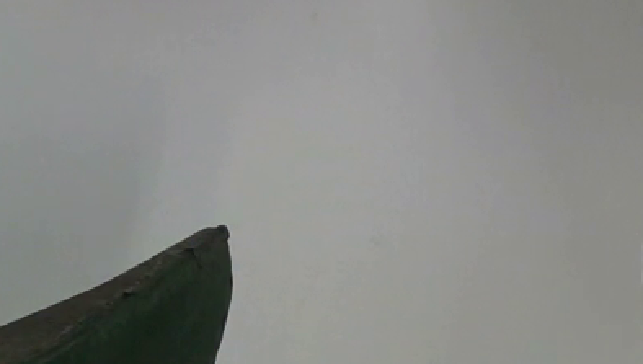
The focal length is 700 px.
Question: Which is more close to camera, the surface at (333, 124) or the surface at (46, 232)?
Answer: the surface at (46, 232)

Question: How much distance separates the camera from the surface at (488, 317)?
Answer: 0.375 m

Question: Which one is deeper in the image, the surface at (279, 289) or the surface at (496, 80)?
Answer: the surface at (496, 80)

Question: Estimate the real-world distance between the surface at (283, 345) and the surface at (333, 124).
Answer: 0.124 m

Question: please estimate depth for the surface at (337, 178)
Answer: 0.383 m

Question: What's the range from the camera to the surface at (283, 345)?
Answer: 0.339 m

